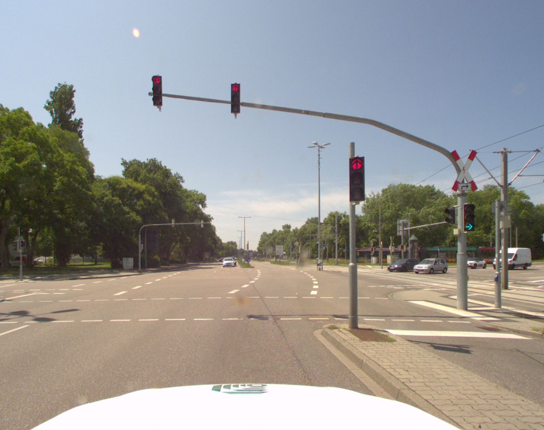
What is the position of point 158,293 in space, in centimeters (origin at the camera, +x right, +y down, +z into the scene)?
(-499, 332, 1395)

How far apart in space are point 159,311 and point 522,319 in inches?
376

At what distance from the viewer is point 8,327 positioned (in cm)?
678

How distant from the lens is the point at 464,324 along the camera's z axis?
820 centimetres

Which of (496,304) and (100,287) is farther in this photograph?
(100,287)

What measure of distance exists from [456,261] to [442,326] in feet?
229

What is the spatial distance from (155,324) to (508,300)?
43.1 ft

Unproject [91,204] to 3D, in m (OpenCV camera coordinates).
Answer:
(-19.54, -1.14, 34.79)

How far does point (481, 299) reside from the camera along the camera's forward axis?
13.8m

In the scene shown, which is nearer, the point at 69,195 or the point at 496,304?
the point at 496,304

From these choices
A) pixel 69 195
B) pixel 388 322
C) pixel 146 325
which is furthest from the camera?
pixel 69 195

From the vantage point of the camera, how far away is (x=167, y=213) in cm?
4905

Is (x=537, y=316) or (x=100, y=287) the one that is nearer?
(x=537, y=316)

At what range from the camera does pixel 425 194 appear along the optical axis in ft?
275

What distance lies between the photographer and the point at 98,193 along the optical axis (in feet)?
121

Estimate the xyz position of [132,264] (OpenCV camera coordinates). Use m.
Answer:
(-17.74, 6.02, 40.54)

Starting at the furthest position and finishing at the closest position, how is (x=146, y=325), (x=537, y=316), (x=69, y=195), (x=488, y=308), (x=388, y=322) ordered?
(x=69, y=195) → (x=488, y=308) → (x=537, y=316) → (x=388, y=322) → (x=146, y=325)

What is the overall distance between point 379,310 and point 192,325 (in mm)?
5503

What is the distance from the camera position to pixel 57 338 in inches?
231

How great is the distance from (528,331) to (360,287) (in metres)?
10.2

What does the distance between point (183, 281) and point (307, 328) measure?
16.1 meters

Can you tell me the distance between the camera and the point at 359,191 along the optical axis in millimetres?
6529

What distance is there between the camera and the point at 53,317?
7906 mm
